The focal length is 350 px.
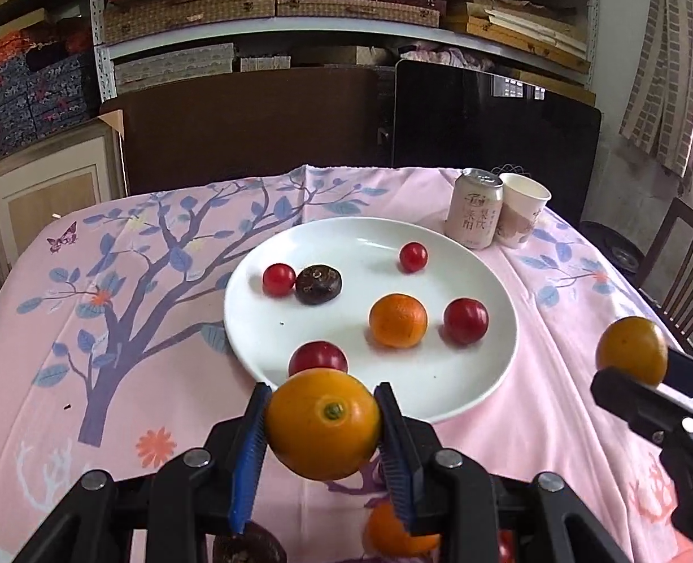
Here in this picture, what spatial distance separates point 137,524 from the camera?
0.180ft

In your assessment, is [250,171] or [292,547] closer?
[292,547]

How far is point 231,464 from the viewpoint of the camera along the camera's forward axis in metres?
0.072

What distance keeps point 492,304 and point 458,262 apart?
6.5 centimetres

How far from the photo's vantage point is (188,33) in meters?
0.760

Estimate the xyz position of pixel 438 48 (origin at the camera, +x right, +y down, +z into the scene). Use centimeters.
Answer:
(34.2, -83.8, 101.2)

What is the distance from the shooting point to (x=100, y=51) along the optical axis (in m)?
0.688

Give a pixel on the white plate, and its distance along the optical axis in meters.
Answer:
(326, 322), 0.301 meters

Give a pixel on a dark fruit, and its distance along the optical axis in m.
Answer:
(318, 284), 0.307 m

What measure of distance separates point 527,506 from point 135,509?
92mm

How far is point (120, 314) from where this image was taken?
0.294m

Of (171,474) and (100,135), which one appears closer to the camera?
(171,474)

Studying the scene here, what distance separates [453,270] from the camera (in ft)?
1.159

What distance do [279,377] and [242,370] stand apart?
40mm

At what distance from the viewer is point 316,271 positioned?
31.6 cm

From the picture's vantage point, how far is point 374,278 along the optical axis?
35.0cm

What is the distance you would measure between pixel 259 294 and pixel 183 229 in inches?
7.40

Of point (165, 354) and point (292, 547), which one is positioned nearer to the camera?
point (292, 547)

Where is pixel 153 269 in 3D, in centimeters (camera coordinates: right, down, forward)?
(-21.5, -1.7, 34.6)
